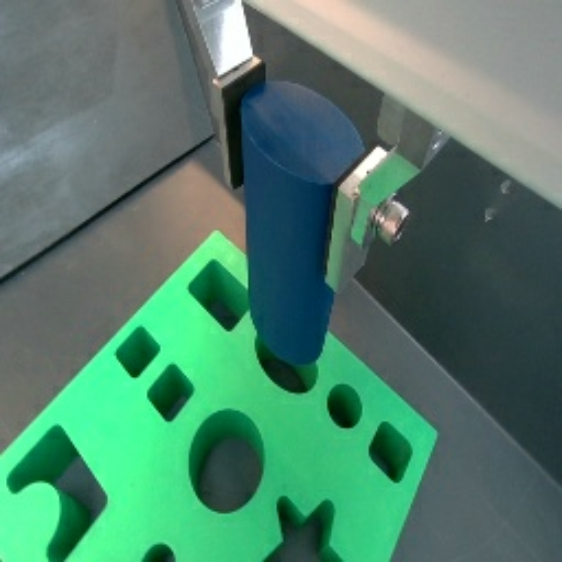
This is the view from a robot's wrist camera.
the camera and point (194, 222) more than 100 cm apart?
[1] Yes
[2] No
2

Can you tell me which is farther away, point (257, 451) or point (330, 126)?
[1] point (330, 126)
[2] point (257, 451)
2

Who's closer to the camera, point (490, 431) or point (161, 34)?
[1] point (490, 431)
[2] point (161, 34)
1

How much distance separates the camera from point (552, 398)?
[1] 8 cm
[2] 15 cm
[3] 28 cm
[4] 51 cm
3

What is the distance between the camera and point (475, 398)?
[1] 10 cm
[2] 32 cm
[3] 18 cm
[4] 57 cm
2

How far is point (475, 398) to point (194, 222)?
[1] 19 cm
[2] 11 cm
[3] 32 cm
3

